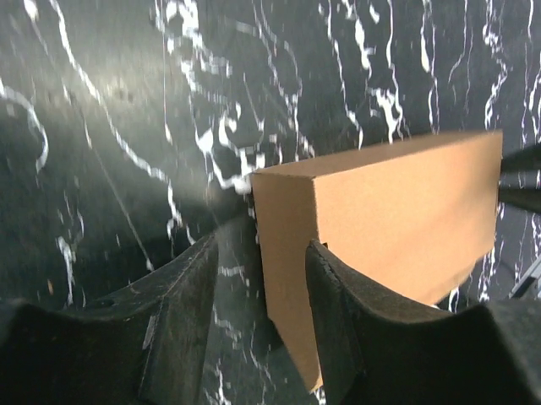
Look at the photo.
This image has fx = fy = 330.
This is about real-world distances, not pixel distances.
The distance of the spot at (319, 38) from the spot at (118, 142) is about 5.1 in.
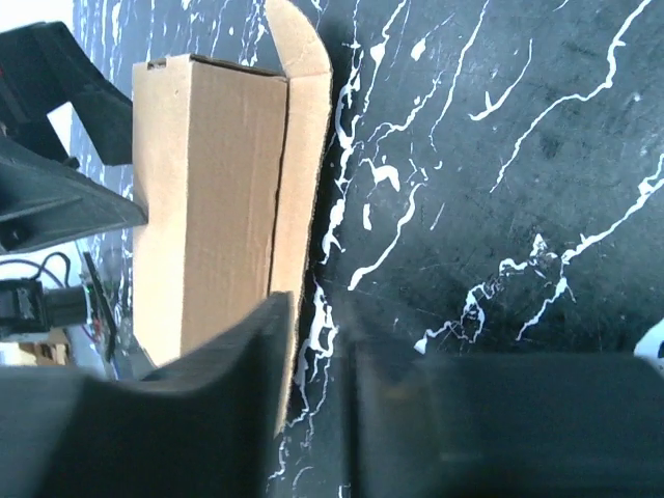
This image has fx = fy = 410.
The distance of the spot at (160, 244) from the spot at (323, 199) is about 3.9 in.
